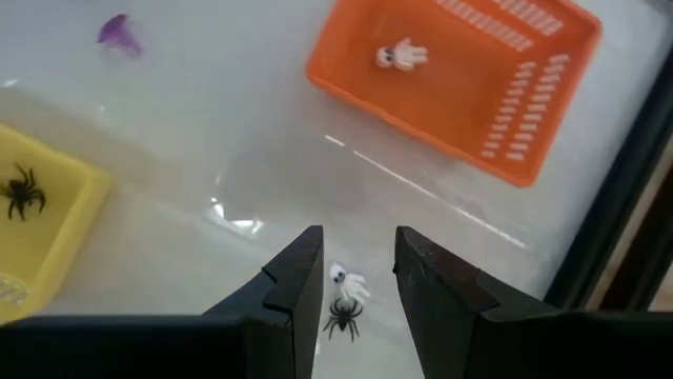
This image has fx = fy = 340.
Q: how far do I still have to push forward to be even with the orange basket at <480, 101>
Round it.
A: About 17 centimeters
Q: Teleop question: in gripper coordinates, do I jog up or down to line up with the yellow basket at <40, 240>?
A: Down
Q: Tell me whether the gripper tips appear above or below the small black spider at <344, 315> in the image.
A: Above
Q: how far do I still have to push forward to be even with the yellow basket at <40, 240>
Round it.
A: About 10 centimeters
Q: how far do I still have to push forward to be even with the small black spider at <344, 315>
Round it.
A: About 11 centimeters
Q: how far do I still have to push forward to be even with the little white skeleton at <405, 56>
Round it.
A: About 16 centimeters
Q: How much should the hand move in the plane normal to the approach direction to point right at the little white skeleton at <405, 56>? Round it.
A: Right 4 centimeters, up 6 centimeters
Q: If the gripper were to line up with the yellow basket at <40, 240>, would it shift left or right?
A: Left
